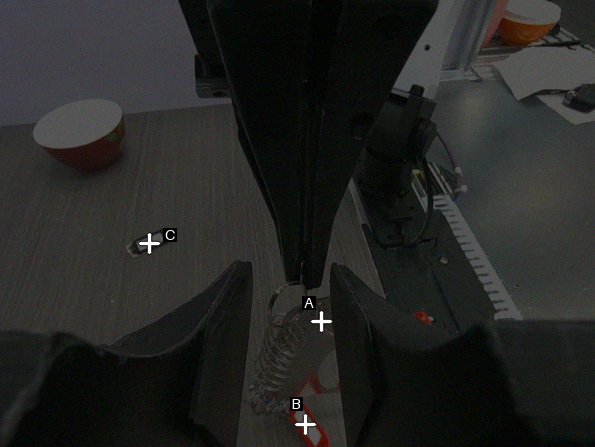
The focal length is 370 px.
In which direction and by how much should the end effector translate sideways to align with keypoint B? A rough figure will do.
0.01 m to the right
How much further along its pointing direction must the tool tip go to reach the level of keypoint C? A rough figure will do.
0.18 m
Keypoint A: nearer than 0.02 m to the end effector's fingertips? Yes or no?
no
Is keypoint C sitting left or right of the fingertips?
left
